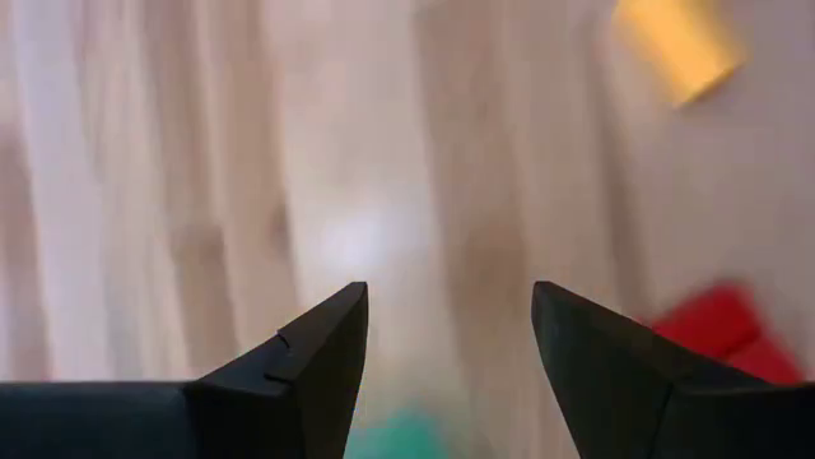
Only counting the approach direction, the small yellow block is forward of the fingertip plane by 11.4 centimeters.
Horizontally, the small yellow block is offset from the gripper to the right.
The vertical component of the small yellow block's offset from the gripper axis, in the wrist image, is 7.6 centimeters up.
